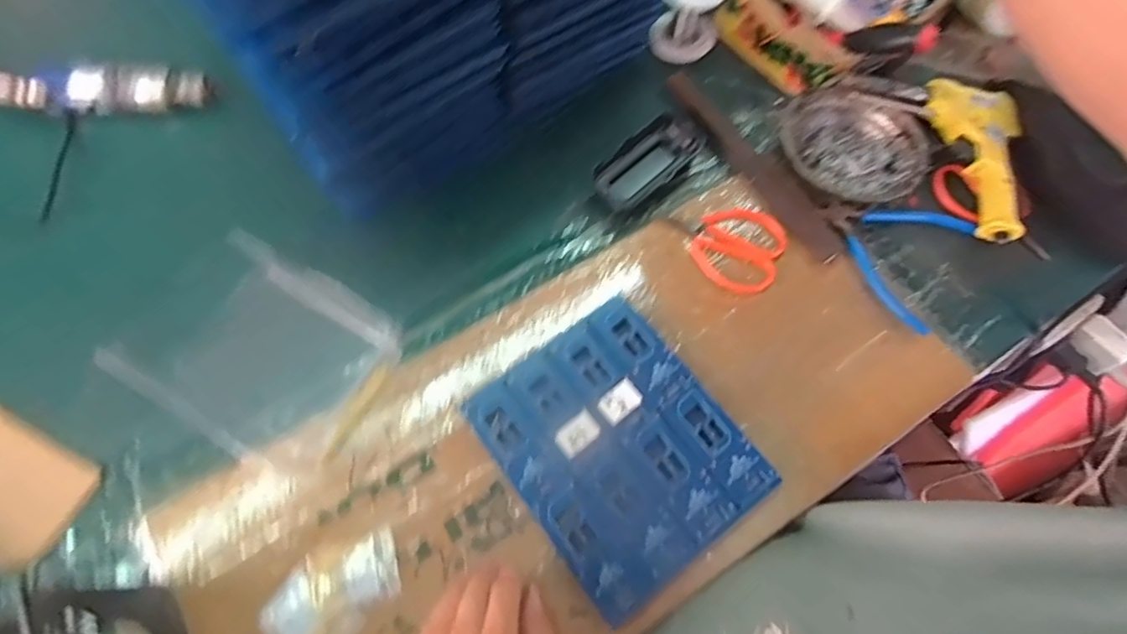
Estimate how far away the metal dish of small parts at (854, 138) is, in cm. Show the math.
Edges: (776, 115), (927, 174)
True size across the line of sight ≈ 14.8 cm
Size in the image = √((927 − 776)² + (174 − 115)²) = 162 px
Focal length ≈ 600 px
Depth = focal length × true size / size in the image = 600 × 14.8 / 162 = 54.8 cm
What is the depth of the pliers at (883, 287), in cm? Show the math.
Edges: (961, 219), (912, 330)
True size across the line of sight ≈ 10.8 cm
Size in the image = √((961 − 912)² + (330 − 219)²) = 121 px
Depth = focal length × true size / size in the image = 600 × 10.8 / 121 = 53.6 cm
